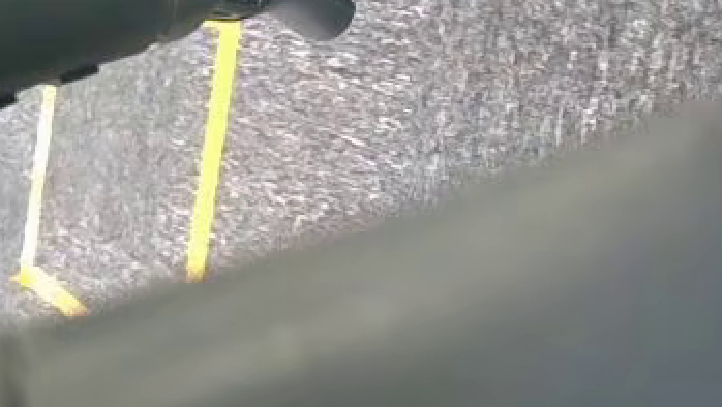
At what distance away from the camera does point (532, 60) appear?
561 millimetres

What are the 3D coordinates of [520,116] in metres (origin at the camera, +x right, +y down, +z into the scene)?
(0.104, -0.056, 0.571)

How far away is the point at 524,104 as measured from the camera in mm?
569

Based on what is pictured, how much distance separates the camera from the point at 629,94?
51.2 cm

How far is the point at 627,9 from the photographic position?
0.509 metres

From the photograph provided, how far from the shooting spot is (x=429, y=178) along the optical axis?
25.00 inches

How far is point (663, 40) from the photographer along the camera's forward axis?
1.619 feet

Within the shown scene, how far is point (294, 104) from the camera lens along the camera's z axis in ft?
2.425

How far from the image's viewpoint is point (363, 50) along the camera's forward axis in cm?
67.6

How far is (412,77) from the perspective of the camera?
25.18 inches
